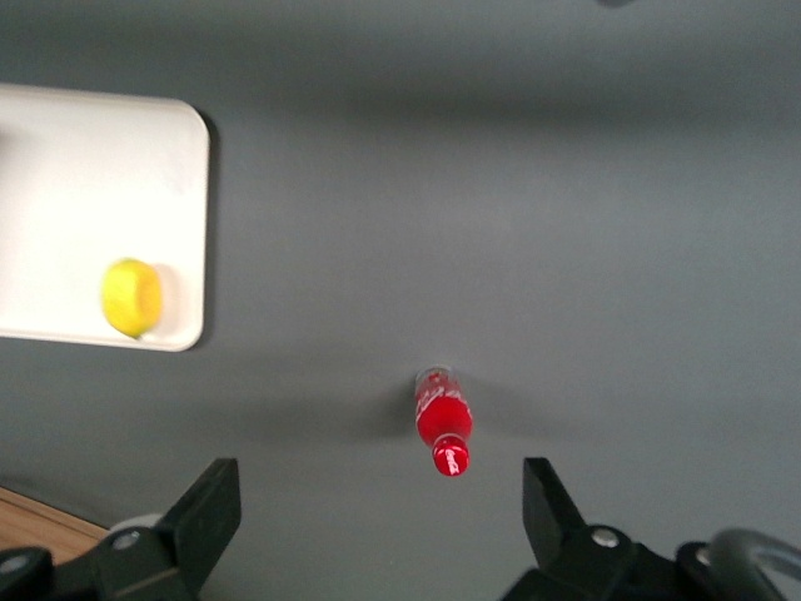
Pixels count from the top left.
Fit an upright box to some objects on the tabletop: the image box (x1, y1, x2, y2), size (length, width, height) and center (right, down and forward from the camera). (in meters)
- red soda bottle: [416, 367, 472, 477]; [0.043, 0.037, 0.190]; [0.036, 0.097, 0.444] m

